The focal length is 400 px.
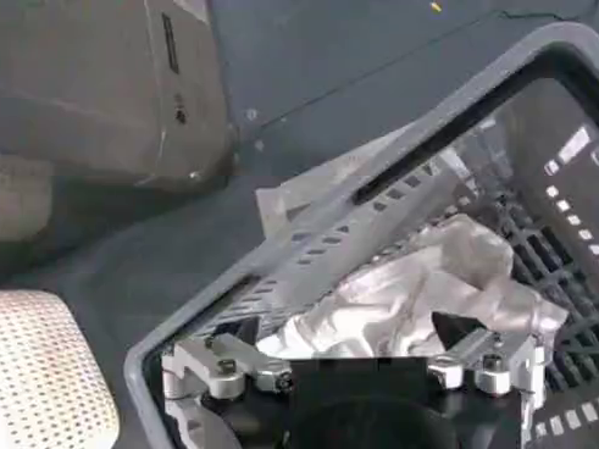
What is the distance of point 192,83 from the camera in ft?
1.72

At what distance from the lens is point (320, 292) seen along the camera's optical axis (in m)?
0.42

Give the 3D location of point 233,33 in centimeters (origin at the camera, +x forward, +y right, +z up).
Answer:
(58.5, -9.3, 27.2)

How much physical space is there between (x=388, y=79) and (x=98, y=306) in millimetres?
585

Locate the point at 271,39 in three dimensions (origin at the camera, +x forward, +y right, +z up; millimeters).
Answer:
(554, -37, 251)

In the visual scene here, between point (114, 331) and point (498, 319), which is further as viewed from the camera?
point (114, 331)

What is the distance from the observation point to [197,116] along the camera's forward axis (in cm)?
51.7

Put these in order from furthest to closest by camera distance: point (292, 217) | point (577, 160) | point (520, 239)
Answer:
point (292, 217), point (520, 239), point (577, 160)

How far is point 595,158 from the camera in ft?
0.78

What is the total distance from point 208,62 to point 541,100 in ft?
1.50

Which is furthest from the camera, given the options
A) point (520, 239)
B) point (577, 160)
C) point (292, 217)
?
point (292, 217)

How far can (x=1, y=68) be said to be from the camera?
1.056 feet

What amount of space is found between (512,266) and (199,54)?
0.47 meters

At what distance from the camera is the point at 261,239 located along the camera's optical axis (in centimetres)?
54.7

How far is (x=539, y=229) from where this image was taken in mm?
370

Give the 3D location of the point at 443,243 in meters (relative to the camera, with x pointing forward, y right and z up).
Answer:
(0.397, 0.146, -0.019)

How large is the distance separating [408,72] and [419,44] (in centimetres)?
3.3

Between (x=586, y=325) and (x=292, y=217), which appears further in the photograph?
(x=292, y=217)

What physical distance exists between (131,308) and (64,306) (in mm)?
127

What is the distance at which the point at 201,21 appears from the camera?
22.77 inches

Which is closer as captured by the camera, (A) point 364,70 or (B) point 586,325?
(B) point 586,325

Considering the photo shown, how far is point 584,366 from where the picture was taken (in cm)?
35.4

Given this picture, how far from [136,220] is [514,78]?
58.7cm
